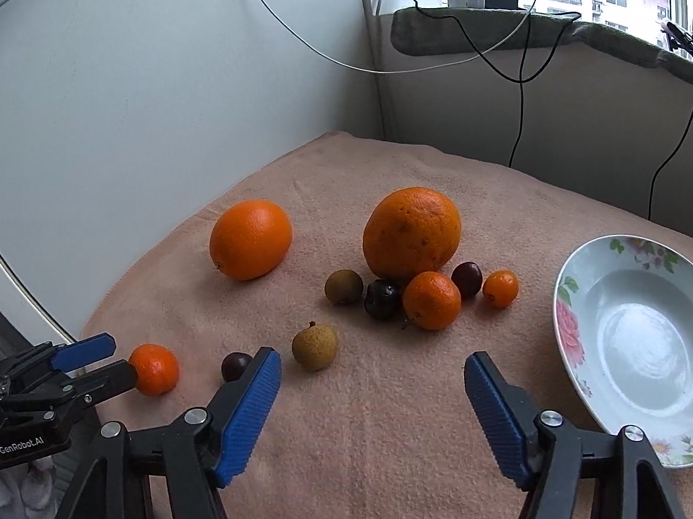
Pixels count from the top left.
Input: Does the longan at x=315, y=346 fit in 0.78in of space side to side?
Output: No.
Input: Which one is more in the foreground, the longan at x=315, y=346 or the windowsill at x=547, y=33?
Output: The longan.
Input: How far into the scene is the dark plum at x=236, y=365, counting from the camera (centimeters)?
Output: 18cm.
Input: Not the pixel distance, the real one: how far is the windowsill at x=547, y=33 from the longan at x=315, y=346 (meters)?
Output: 0.46m.
